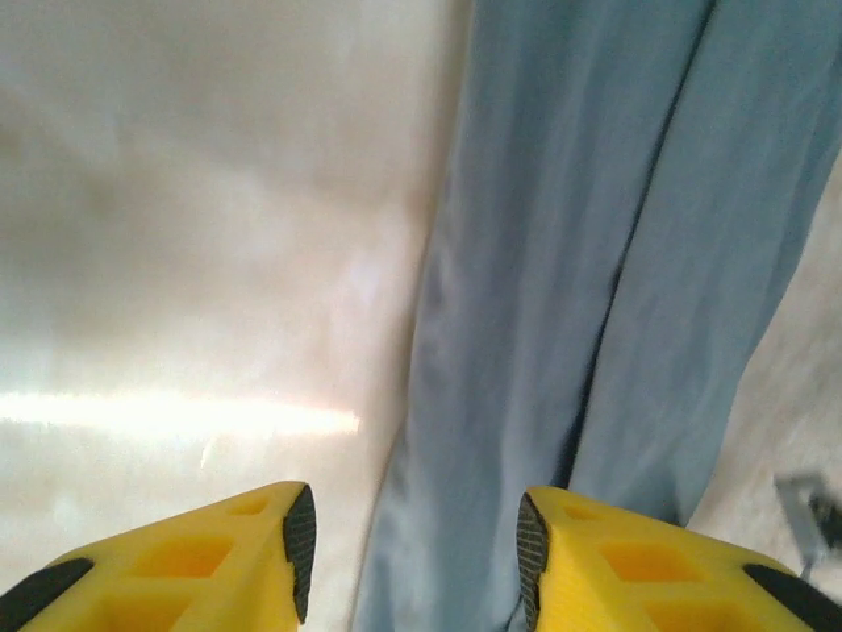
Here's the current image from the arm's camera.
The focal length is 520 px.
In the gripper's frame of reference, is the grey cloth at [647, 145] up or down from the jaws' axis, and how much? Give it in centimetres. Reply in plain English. The gripper's vertical error to the grey cloth at [647, 145], expressed in its own frame, is 4.7 cm up.
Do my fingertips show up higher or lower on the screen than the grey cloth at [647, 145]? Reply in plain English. The fingertips are lower in the camera image.
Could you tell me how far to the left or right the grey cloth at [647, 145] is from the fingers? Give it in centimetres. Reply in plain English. The left/right displacement of the grey cloth relative to the tool tip is 8.3 cm to the right.
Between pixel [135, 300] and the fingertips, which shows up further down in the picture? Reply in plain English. In the picture, the fingertips appear further down.
